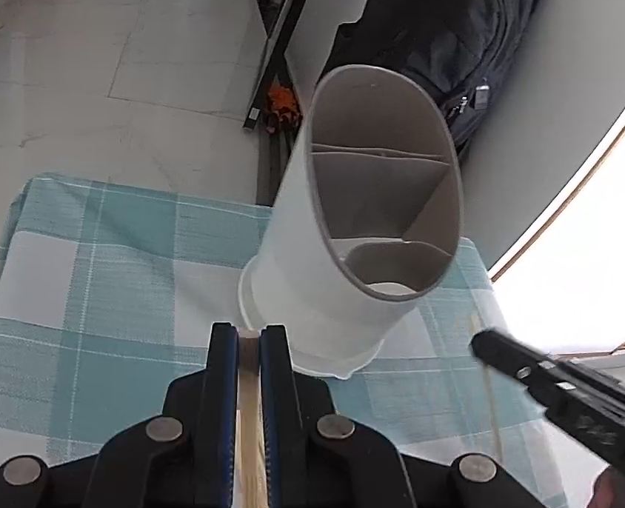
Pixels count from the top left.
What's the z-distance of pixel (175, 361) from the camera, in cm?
27.5 centimeters

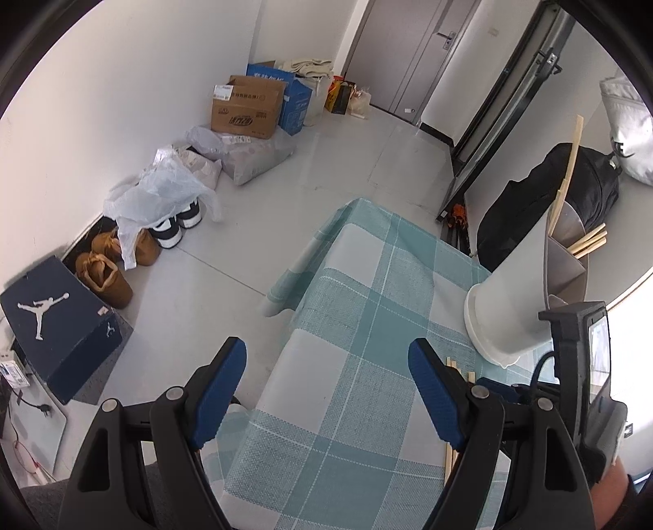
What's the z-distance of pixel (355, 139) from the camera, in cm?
136.4 centimeters

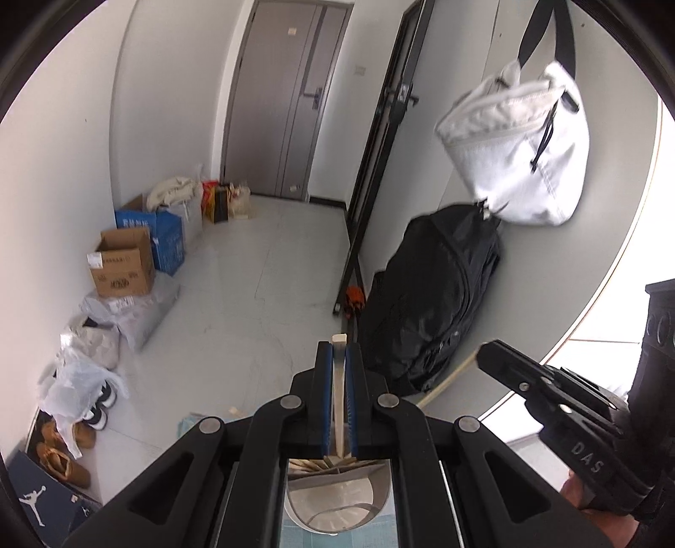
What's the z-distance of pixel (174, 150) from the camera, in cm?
126.1 centimeters

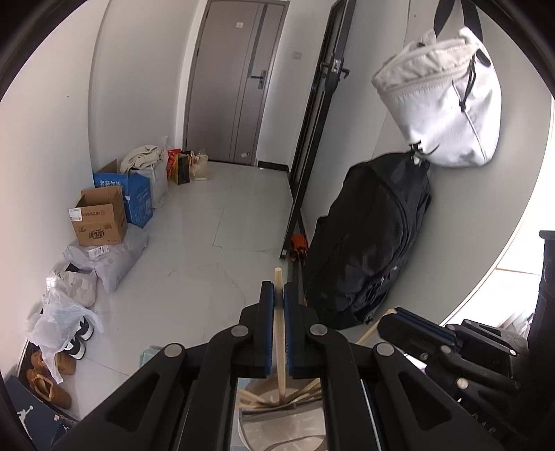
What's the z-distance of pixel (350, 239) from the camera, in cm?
43.0 centimeters

